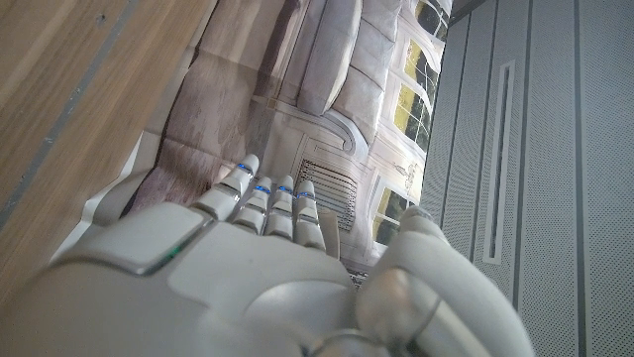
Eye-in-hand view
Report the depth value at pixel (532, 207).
107.5cm.
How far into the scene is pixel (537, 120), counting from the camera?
119.3cm.
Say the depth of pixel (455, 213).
136.6cm.
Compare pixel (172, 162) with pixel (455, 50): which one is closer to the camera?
Pixel (172, 162).
